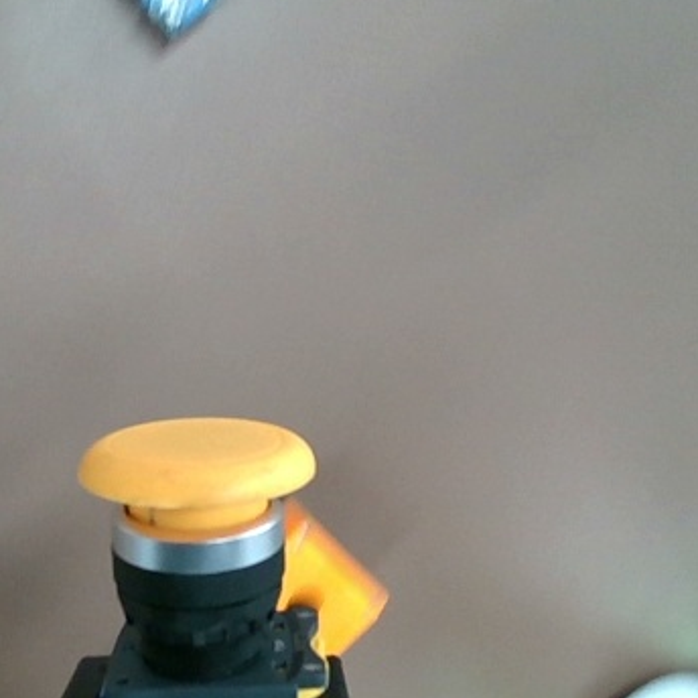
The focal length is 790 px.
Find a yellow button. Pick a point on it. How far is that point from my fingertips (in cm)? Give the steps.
Where the fingertips would meet: pixel (208, 696), depth ≈ 16.4 cm
Yellow button: pixel (185, 473), depth ≈ 13.0 cm
Forward = object depth - fingertip depth = 13.0 - 16.4 = -3.4 cm
Right of the fingertips ≈ -0.1 cm
Down from the fingertips ≈ -4.9 cm
Total distance = √(forward² + right² + down²) = √((-3.4)² + (-0.1)² + (-4.9)²) = 6.0 cm
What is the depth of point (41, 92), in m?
0.386
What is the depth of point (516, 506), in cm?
54.1
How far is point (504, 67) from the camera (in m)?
0.450
